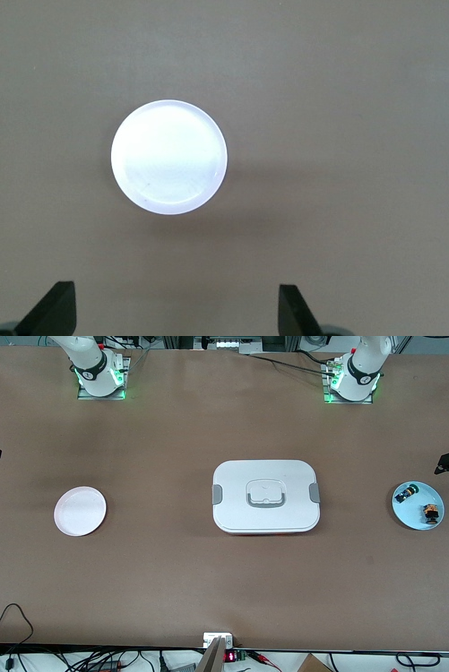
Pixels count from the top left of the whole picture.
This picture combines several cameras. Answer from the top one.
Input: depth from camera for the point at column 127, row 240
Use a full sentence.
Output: The depth of the point at column 127, row 240 is 22.9 inches.
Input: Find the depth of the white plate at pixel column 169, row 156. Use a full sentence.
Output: The photo places the white plate at pixel column 169, row 156 at a depth of 22.1 inches.
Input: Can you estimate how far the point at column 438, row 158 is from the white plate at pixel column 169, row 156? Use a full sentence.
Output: distance from the white plate at pixel column 169, row 156 to the point at column 438, row 158 is roughly 17.9 inches
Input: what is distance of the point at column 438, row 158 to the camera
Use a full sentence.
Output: The camera is separated from the point at column 438, row 158 by 23.9 inches.
